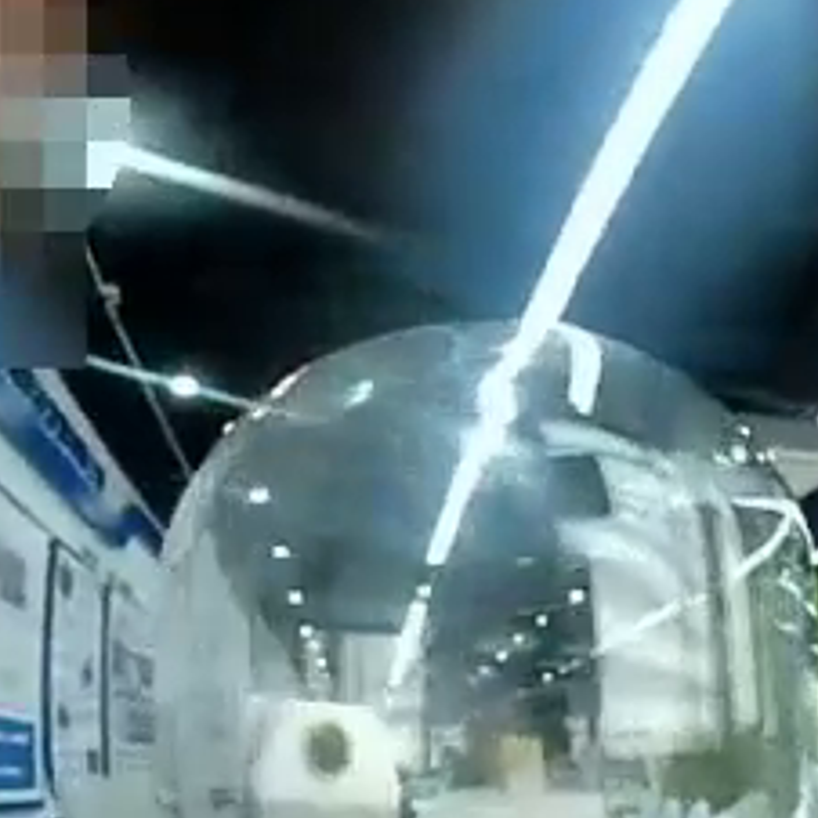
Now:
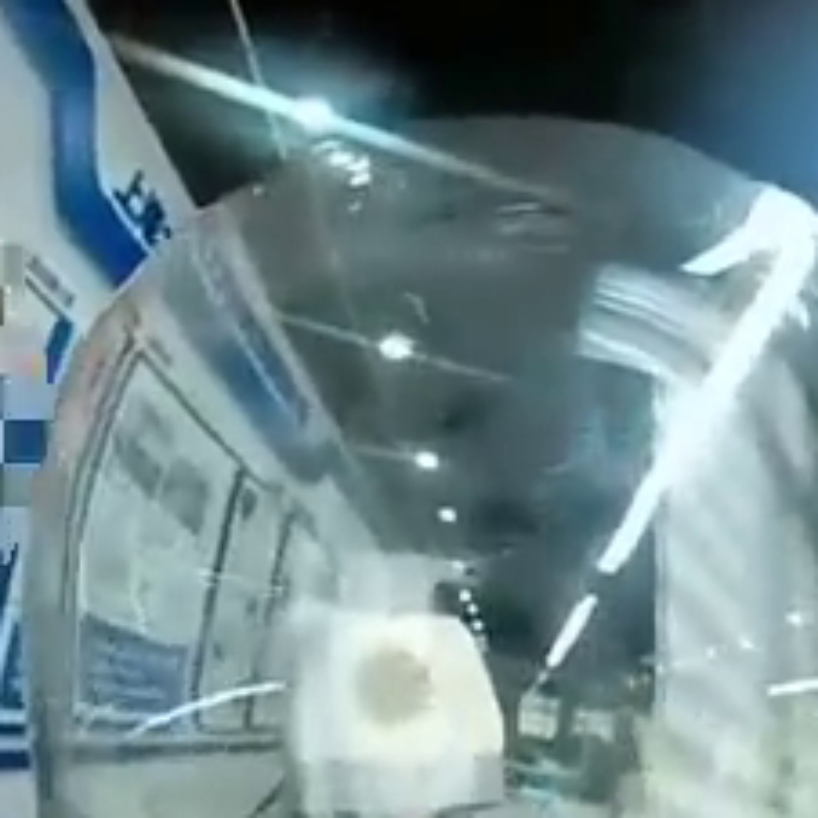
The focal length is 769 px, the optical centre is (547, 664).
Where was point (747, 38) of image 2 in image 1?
[494, 17]
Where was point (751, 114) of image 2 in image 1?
[502, 86]
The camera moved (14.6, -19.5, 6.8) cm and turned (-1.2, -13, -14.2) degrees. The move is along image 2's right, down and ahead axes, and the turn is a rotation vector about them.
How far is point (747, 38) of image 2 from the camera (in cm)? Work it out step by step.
In image 1: (494, 17)
Lens distortion: too large to triangulate
Estimated depth ≈ 145.0 cm
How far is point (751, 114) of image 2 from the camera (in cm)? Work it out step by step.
In image 1: (502, 86)
Lens distortion: too large to triangulate
Estimated depth ≈ 171.1 cm
